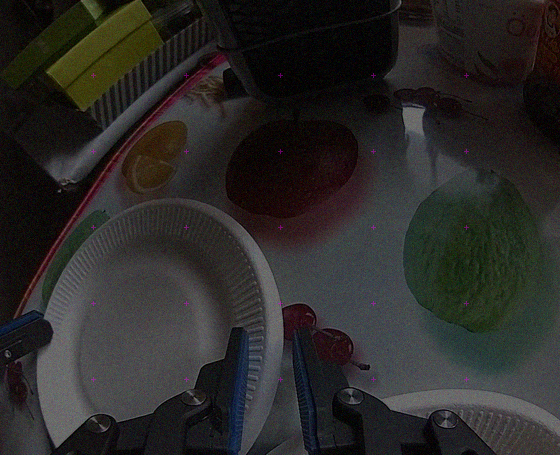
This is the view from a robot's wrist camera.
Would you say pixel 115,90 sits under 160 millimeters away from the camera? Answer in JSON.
{"estimate": false}
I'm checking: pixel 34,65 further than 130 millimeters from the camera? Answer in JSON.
{"estimate": true}
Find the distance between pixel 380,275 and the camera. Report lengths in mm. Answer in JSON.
{"estimate_mm": 136}
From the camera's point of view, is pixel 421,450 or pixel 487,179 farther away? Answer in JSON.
{"estimate": "pixel 487,179"}
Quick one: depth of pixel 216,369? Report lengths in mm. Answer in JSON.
{"estimate_mm": 88}
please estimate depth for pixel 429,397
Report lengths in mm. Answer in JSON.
{"estimate_mm": 93}
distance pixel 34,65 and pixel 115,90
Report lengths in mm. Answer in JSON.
{"estimate_mm": 136}
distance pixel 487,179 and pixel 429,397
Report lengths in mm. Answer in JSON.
{"estimate_mm": 120}
